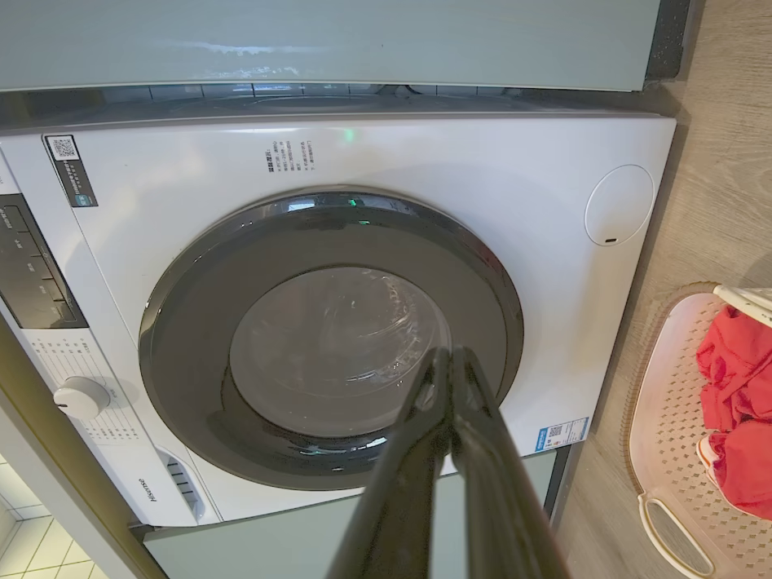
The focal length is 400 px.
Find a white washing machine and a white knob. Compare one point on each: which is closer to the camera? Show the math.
White washing machine: pixel (232, 251), depth ~ 41.1 cm
White knob: pixel (80, 396), depth ~ 46.4 cm
Comparison: 41.1 < 46.4
Closer: white washing machine
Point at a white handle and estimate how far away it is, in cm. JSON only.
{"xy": [761, 308], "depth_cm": 29.5}
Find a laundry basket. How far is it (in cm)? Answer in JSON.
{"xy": [739, 532], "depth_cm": 41.4}
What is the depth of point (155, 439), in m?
0.53
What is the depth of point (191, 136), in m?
0.39
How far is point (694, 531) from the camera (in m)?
0.43
